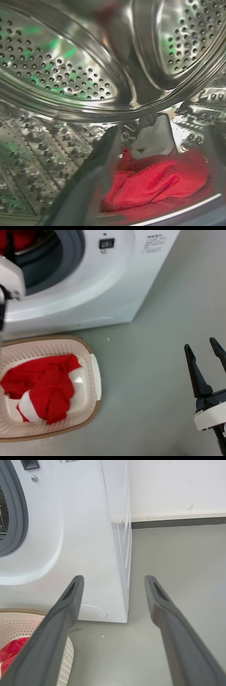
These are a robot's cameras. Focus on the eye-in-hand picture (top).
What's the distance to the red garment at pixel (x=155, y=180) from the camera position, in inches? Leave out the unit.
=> 8.3
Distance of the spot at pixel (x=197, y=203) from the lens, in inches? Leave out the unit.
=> 7.3
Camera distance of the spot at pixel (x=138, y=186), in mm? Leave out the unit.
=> 213
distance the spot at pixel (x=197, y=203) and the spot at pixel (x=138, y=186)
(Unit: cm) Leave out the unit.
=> 6.0
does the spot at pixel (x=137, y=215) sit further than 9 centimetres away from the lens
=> Yes.
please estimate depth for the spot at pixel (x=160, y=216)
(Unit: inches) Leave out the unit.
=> 7.7
